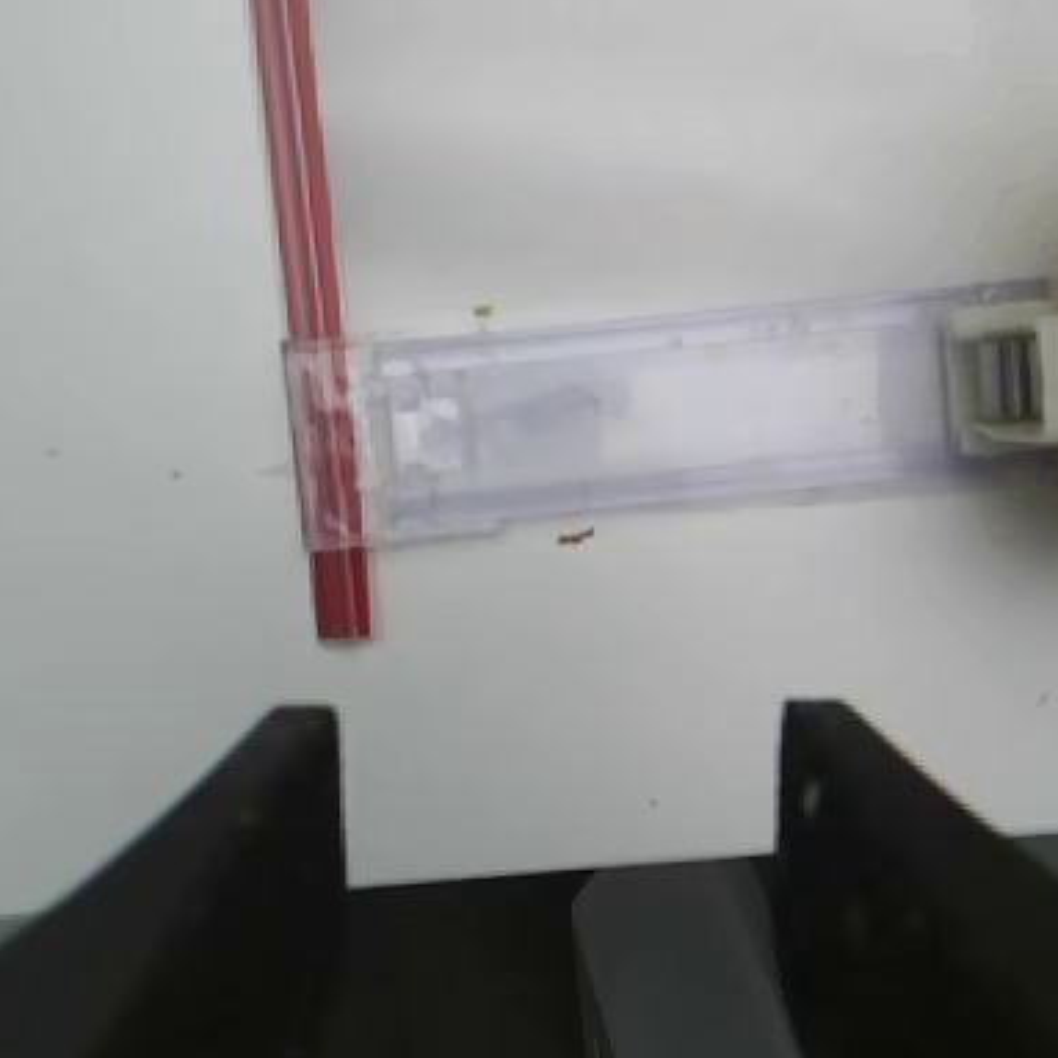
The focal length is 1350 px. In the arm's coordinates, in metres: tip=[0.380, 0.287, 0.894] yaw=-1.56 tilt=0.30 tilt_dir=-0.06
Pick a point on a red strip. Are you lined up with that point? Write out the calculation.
Red strip: at (302, 205)
Where the gripper would land: (537, 583)
Gap right in the image ≈ -0.043 m
Gap up in the image ≈ 0.070 m
Image right, in the arm's axes = (cos(yaw), sin(yaw)) = (cos(-1.56), sin(-1.56)) = (0.011, -1.000)
Image up, in the arm's axes = (-sin(yaw), cos(yaw)) = (1.000, 0.011)
Move = gap right × image right + gap up × image up = -0.043 × (0.011, -1.000) + 0.070 × (1.000, 0.011) = (0.070, 0.044) m
Target = tip + move = (0.380, 0.287) + (0.070, 0.044) = (0.450, 0.331) m
Distance to move = √(0.070² + 0.044²) = 0.083 m
Lined up (within 0.02 m)? 0.083 ≥ 0.02, so no
